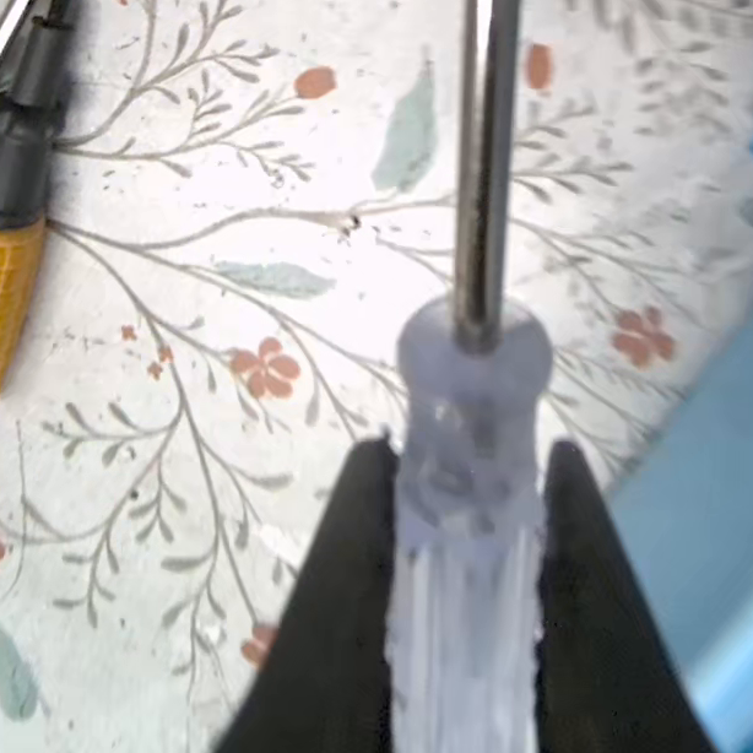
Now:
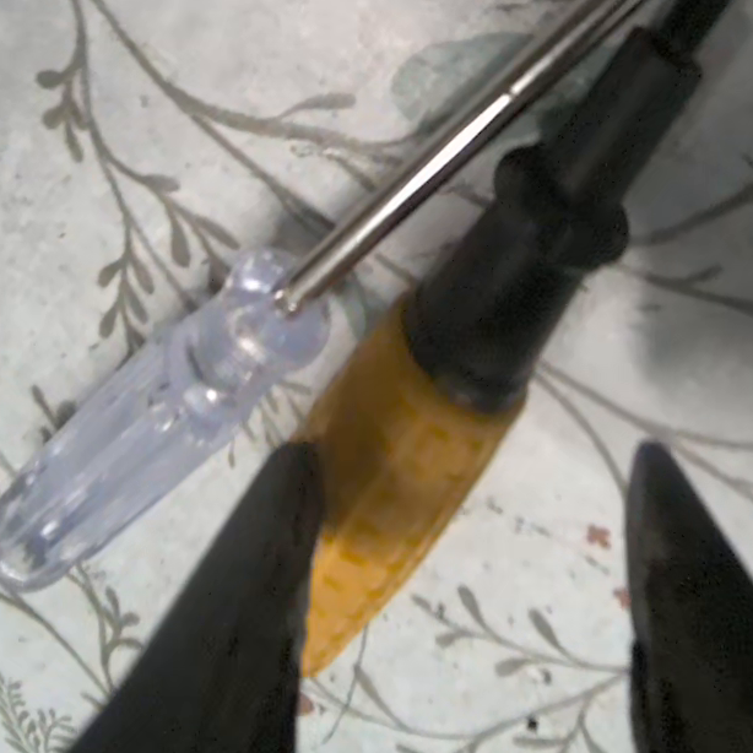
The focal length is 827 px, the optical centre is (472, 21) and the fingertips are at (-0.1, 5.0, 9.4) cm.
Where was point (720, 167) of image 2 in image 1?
[115, 83]
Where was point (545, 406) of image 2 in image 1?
[72, 253]
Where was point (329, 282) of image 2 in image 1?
out of view
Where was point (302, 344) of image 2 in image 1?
out of view
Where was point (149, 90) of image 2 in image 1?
out of view
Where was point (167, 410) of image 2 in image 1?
out of view
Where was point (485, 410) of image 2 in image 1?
[2, 228]
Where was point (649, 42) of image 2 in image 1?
[40, 22]
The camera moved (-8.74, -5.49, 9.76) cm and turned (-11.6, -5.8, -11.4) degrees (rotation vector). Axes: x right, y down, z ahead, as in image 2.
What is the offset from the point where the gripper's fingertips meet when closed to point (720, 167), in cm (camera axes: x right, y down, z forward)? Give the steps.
In image 1: (115, 83)
Lens distortion: small
Without the rotation = (115, 83) rotated by (11.6, 5.8, 11.4) degrees = (218, -146)
Parallax in x = 218 - 720 = -502 px
Pixels from centre = 218 - 472 = -254 px
Depth = (focal length * move right - pixels from centre * move ahead) / parallax = (827 * (-8.74) - (-254) * 9.76) / (-502) = (-7227.98 - (-2479.04)) / (-502) = -4748.94 / (-502) = 9.5 cm
Right of the camera = (x - centre x) * depth / focal length = (720 - 472) * 9.5 / 827 = 2.8 cm
Down from the camera = (y - centre y) * depth / focal length = (167 - 21) * 9.5 / 827 = 1.7 cm
Offset = (right, down, depth) - fingertips = (2.8, 1.7, 9.5) - (-0.1, 5.0, 9.4) = (2.9, -3.3, 0.1) cm
Would closing now pinch that exact spot? no
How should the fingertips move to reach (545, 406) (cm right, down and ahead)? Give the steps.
In image 1: (72, 253)
Lens distortion: small
Without the rotation = (72, 253) rotated by (11.6, 5.8, 11.4) degrees = (160, 6)
Parallax in y = 6 - 406 = -400 px
Pixels from centre = 6 - 21 = -15 px
Depth = (focal length * move down - pixels from centre * move ahead) / parallax = (827 * (-5.49) - (-15) * 9.76) / (-400) = (-4540.23 - (-146.4)) / (-400) = -4393.83 / (-400) = 11.0 cm
Right of the camera: about 1.0 cm
Down from the camera: about 4.8 cm
Offset = (right, down, depth) - fingertips = (1.0, 4.8, 11.0) - (-0.1, 5.0, 9.4) = (1.1, -0.2, 1.6) cm
Would closing now pinch that exact spot? maybe
